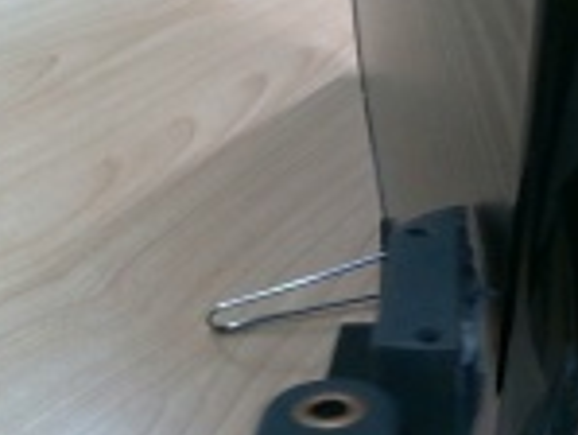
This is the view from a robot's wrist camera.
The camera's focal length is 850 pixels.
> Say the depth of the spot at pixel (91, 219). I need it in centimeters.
The camera sees the spot at pixel (91, 219) at a depth of 34.4 cm.
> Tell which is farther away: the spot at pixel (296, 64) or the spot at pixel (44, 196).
Depth comparison of the spot at pixel (296, 64) and the spot at pixel (44, 196): the farther is the spot at pixel (296, 64).
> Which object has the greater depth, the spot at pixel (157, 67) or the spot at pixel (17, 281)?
When the spot at pixel (157, 67) and the spot at pixel (17, 281) are compared by camera distance, the farther is the spot at pixel (157, 67).
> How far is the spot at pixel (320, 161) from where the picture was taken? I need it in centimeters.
The camera is separated from the spot at pixel (320, 161) by 38.8 cm.
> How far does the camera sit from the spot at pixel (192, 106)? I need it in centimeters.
From where the picture was taken, the spot at pixel (192, 106) is about 39.5 cm away.
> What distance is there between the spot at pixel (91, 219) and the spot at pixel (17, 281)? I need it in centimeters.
The segment joining the spot at pixel (91, 219) and the spot at pixel (17, 281) has a length of 3.8 cm.
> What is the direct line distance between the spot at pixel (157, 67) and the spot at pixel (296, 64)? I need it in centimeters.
The distance of the spot at pixel (157, 67) from the spot at pixel (296, 64) is about 6.7 cm.
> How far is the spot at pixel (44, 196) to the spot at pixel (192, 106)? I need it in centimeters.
The Euclidean distance from the spot at pixel (44, 196) to the spot at pixel (192, 106) measures 8.0 cm.
